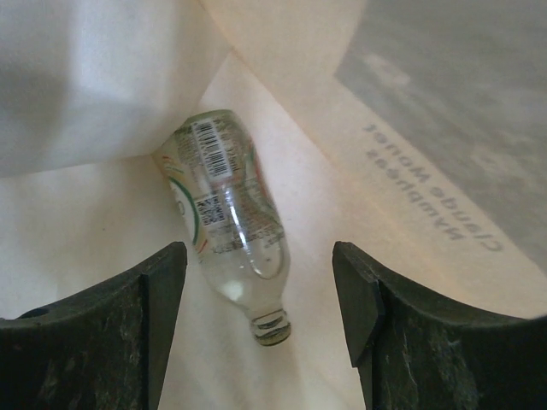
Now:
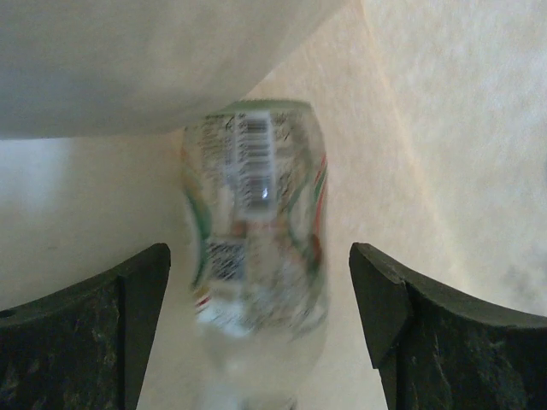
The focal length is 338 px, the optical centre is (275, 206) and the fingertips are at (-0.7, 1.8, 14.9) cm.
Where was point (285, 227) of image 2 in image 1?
[239, 179]
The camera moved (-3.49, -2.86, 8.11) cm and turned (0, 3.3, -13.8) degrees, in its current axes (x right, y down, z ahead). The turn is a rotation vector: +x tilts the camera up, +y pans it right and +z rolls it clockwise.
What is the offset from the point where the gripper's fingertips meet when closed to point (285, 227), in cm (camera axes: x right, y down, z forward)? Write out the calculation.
In image 1: (239, 179)
Lens distortion: small
Without the rotation = (239, 179) rotated by (0, -3.3, 13.8) degrees = (227, 169)
Shift in x = 227 - 285 = -58 px
Pixels from centre = 227 - 275 = -48 px
Depth = (focal length * move right - pixels from centre * move ahead) / shift = (338 * (-3.49) - (-48) * 8.11) / (-58) = (-1179.62 - (-389.28)) / (-58) = -790.34 / (-58) = 13.6 cm
Right of the camera = (x - centre x) * depth / focal length = (285 - 275) * 13.6 / 338 = 0.4 cm
Down from the camera = (y - centre y) * depth / focal length = (227 - 206) * 13.6 / 338 = 0.8 cm
Offset = (right, down, depth) - fingertips = (0.4, 0.8, 13.6) - (-0.7, 1.8, 14.9) = (1.1, -1.0, -1.3) cm
Between the fingers? maybe
